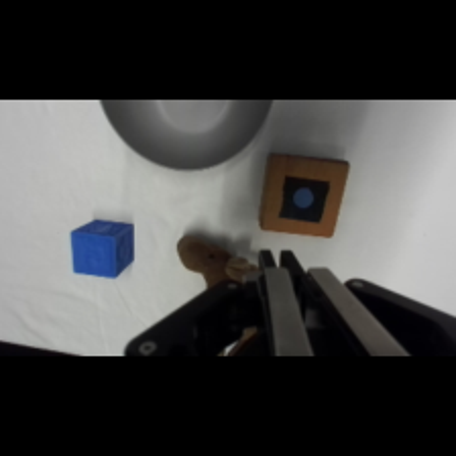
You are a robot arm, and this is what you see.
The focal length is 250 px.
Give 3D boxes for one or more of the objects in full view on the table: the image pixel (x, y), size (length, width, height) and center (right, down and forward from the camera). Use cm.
blue cube: [100, 249]; [6.2, 6.1, 5.1]; [-16.2, 2.5, 33.0] cm

